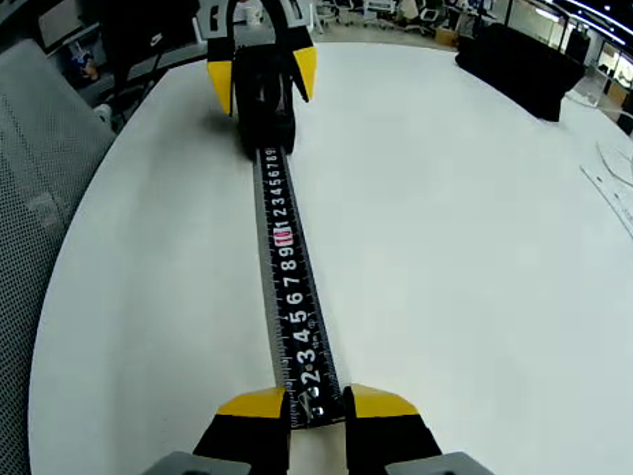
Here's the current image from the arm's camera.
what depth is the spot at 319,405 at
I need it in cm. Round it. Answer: 11cm.
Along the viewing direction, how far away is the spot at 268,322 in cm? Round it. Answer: 14cm.
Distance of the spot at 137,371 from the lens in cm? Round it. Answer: 12cm.
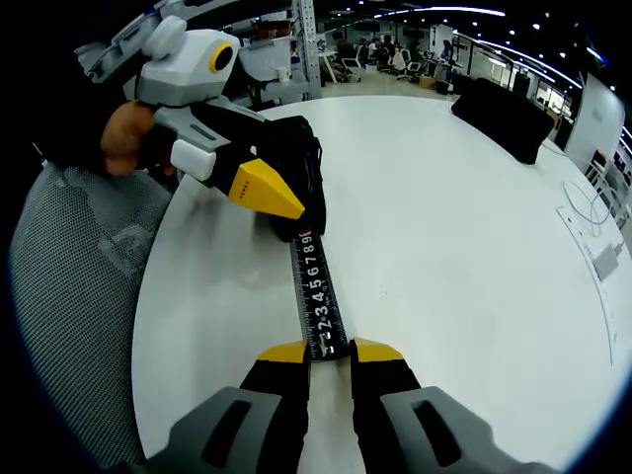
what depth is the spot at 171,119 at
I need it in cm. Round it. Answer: 10cm.
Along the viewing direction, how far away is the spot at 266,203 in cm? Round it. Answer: 13cm.
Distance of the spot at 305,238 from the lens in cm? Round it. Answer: 16cm.
